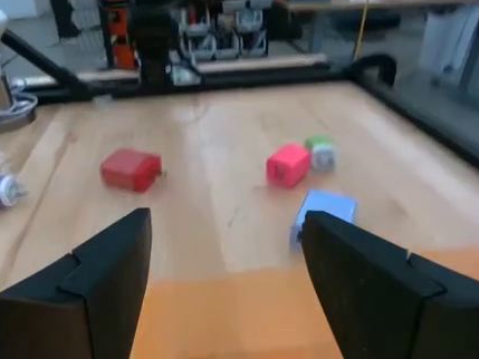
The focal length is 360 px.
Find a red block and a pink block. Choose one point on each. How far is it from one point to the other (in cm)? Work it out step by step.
Red block: pixel (130, 168), depth ≈ 39.5 cm
Pink block: pixel (289, 162), depth ≈ 38.1 cm
Offset across the image ≈ 17.1 cm
Depth offset = 39.5 - 38.1 = 1.4 cm
Total distance = √(offset across the image² + depth offset²) = √(17.1² + 1.4²) = 17.2 cm
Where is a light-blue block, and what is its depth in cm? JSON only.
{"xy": [326, 202], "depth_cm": 32.4}
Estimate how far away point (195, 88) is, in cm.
65.5
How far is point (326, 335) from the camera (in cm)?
24.3
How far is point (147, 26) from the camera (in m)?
0.613
